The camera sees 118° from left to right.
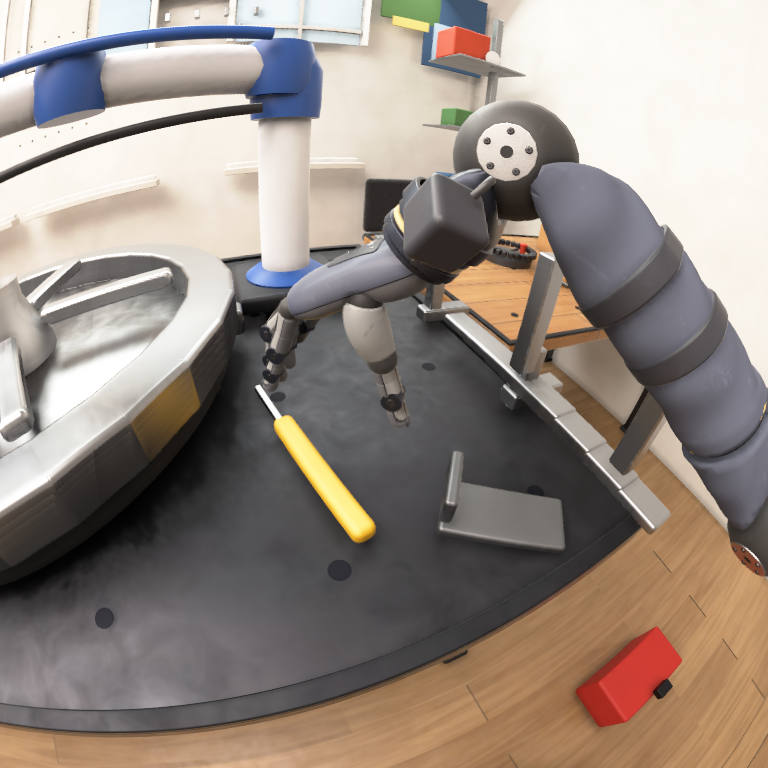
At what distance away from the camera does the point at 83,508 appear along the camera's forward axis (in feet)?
0.953

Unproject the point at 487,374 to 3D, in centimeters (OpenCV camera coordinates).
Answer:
(19.2, -1.8, 67.6)

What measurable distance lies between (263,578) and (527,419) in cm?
45.8

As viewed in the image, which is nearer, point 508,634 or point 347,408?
point 347,408

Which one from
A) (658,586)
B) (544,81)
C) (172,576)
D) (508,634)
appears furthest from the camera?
(544,81)

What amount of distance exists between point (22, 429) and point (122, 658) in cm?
28.0

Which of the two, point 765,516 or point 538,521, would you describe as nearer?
point 765,516

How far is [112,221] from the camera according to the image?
1862 millimetres

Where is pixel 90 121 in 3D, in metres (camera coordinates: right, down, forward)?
(-1.833, -1.639, 1.397)

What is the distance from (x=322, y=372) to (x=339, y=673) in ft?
1.564

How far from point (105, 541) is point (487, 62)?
2.512m

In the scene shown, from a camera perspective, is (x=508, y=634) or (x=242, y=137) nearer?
(x=508, y=634)

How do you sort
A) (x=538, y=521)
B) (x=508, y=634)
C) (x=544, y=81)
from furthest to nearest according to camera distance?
(x=544, y=81), (x=508, y=634), (x=538, y=521)

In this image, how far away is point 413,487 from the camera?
46.1cm

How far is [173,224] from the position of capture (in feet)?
6.838

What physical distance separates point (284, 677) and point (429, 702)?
0.888 m

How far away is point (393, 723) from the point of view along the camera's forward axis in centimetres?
75.3

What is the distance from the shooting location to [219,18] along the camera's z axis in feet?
4.423

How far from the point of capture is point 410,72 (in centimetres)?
203.5

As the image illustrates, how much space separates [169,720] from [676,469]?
2236 mm

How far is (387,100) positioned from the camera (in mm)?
2128

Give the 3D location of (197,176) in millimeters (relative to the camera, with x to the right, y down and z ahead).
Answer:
(-1219, -1356, 1969)

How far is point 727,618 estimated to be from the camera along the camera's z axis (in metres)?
0.876
